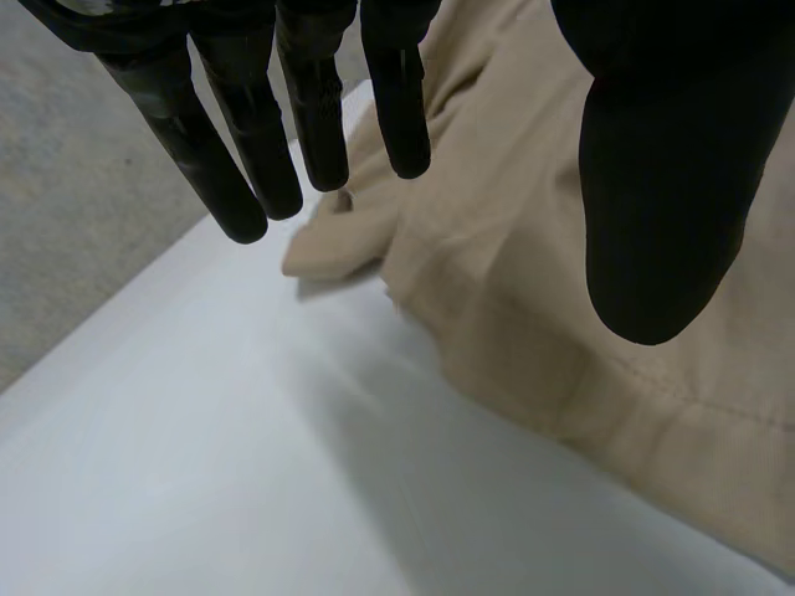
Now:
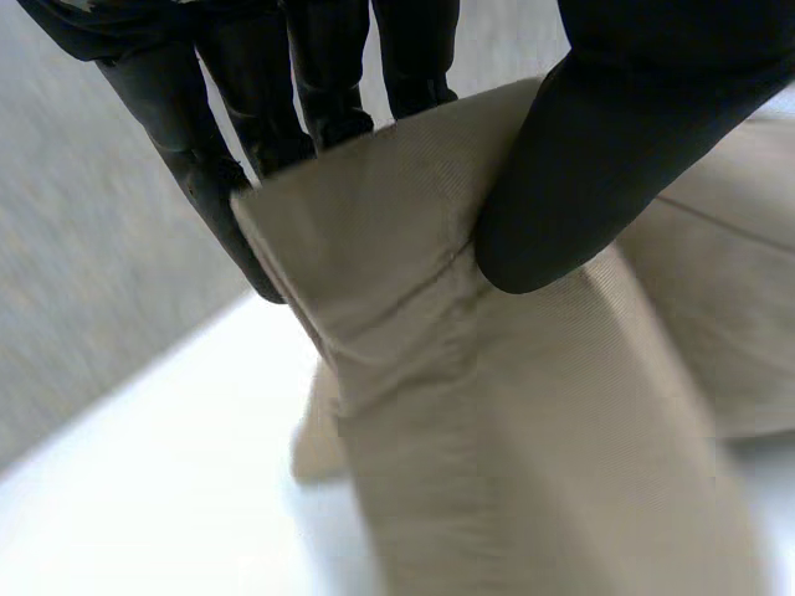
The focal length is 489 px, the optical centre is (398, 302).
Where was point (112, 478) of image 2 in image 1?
[125, 350]
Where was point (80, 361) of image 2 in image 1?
[86, 255]
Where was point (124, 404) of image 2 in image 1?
[135, 292]
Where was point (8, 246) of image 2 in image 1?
out of view
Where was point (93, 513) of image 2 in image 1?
[109, 379]
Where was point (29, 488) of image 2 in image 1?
[53, 373]
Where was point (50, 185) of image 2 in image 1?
[22, 61]
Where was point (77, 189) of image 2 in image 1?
[52, 65]
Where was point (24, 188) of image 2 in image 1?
out of view
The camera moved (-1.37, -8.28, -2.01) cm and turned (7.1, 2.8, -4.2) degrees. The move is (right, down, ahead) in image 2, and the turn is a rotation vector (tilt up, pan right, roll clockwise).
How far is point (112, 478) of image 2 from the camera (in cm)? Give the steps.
Match in image 1: (125, 350)
Lens distortion: small
With the camera's turn undone = (125, 350) rotated by (-7.1, -2.8, 4.2) degrees = (82, 392)
Shift in y = 392 - 478 = -86 px
Pixels from centre = 392 - 302 = 90 px
Depth = (focal length · move down - pixels from centre · move ahead) / shift = (489 · (-8.28) - 90 · (-2.01)) / (-86) = (-4048.92 - (-180.9)) / (-86) = -3868.02 / (-86) = 45.0 cm
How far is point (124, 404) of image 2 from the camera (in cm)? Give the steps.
Match in image 1: (135, 292)
Lens distortion: small
With the camera's turn undone = (135, 292) rotated by (-7.1, -2.8, 4.2) degrees = (102, 333)
Shift in y = 333 - 404 = -71 px
Pixels from centre = 333 - 302 = 31 px
Depth = (focal length · move down - pixels from centre · move ahead) / shift = (489 · (-8.28) - 31 · (-2.01)) / (-71) = (-4048.92 - (-62.31)) / (-71) = -3986.61 / (-71) = 56.1 cm
